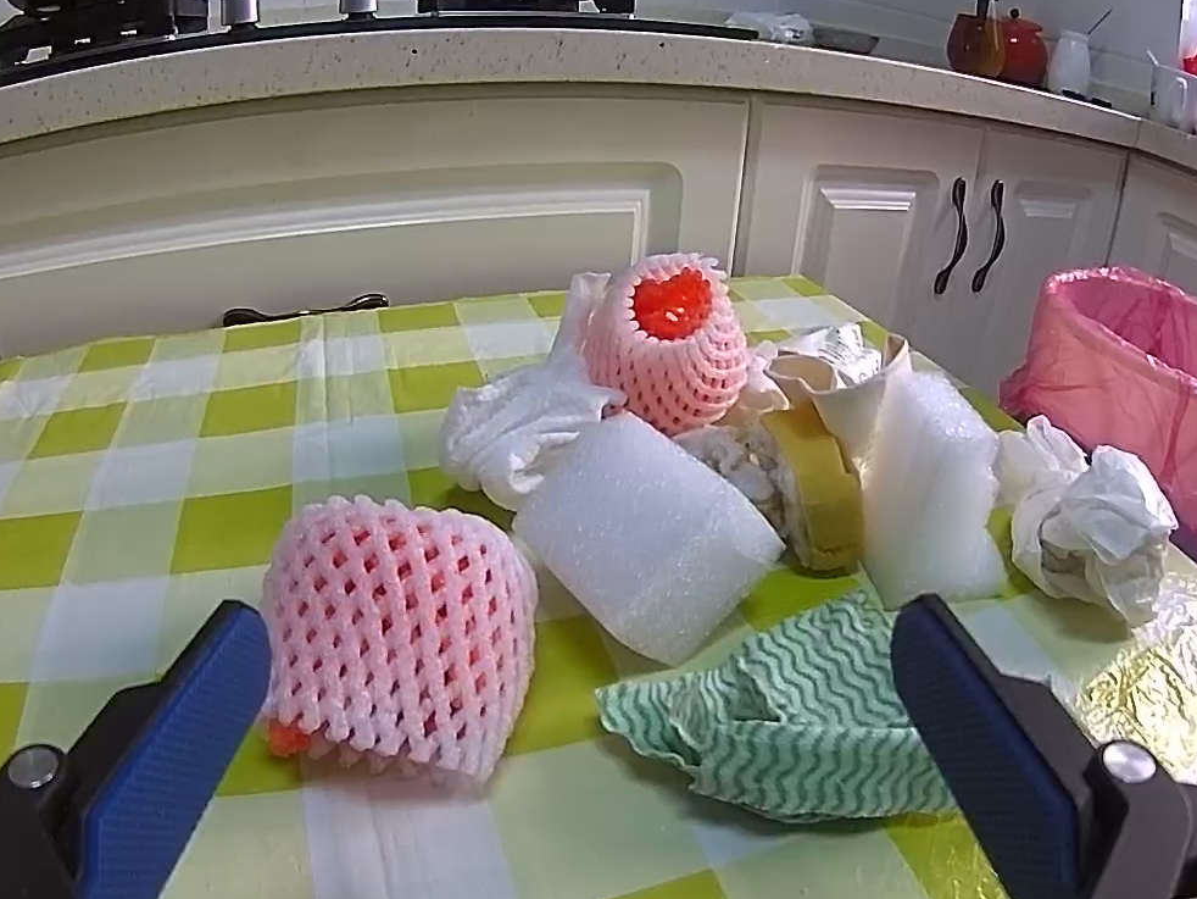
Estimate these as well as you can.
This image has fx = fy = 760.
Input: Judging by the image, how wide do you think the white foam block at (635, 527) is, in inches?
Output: 3.2 in.
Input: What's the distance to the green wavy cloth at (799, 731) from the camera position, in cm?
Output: 18.6 cm.
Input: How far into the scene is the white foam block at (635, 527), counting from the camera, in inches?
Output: 9.4 in.
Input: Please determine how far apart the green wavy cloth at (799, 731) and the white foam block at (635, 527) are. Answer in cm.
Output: 8.3 cm.
